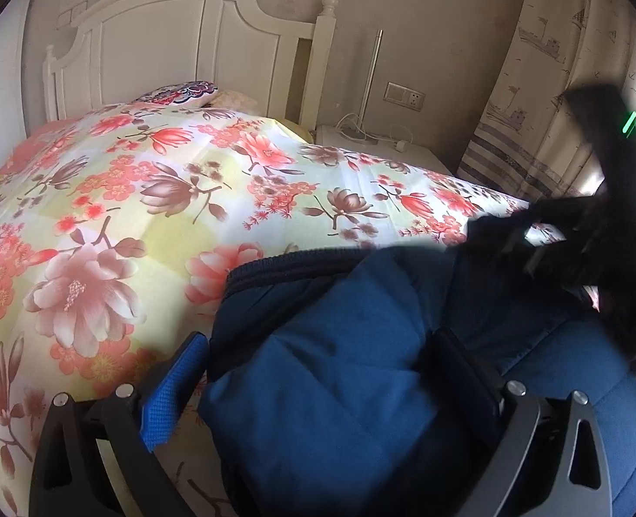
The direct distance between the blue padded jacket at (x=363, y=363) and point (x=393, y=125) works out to 1113 millimetres.
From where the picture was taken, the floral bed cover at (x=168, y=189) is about 191 millimetres away.
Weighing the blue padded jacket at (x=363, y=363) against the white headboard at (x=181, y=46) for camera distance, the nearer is the blue padded jacket.
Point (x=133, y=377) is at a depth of 106 millimetres.
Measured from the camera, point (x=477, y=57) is 730 millimetres away.
